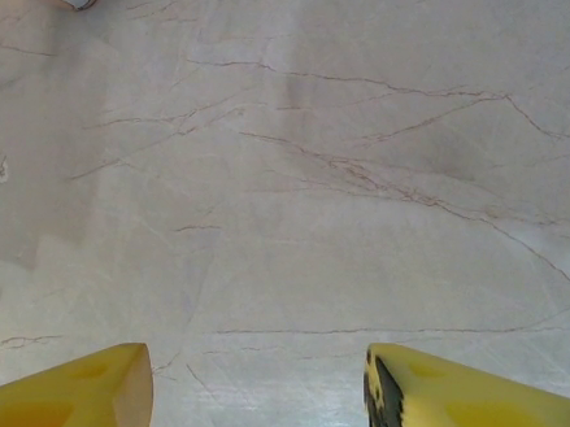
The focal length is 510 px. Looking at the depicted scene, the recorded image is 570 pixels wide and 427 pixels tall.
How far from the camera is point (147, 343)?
0.628 feet

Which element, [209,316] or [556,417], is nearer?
[556,417]

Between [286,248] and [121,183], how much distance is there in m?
0.068

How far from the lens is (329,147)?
0.548ft

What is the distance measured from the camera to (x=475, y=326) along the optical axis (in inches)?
6.29

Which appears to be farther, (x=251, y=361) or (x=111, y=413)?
(x=251, y=361)

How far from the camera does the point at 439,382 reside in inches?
3.06

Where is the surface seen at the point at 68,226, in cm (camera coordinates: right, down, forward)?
(-8.6, 0.5, 19.7)

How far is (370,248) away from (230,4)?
0.096 m

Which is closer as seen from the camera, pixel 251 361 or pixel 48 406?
pixel 48 406

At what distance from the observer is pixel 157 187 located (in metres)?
0.185

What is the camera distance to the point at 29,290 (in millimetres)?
205

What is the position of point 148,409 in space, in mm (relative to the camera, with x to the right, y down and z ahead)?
(-25, 36, 94)

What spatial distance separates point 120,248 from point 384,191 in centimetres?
10.0

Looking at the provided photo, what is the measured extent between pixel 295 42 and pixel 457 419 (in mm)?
128

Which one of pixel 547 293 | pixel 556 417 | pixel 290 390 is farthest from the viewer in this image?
pixel 290 390

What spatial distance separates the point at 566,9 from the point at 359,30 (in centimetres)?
5.8

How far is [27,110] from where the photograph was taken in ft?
0.651

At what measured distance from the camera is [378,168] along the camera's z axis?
163mm

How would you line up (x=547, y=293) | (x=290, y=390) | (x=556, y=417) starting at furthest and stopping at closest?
(x=290, y=390) > (x=547, y=293) > (x=556, y=417)

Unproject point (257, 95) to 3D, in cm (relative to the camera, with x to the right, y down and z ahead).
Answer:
(-0.9, -4.0, 17.2)

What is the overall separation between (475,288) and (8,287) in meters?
0.180

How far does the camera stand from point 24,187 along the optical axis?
0.202 meters
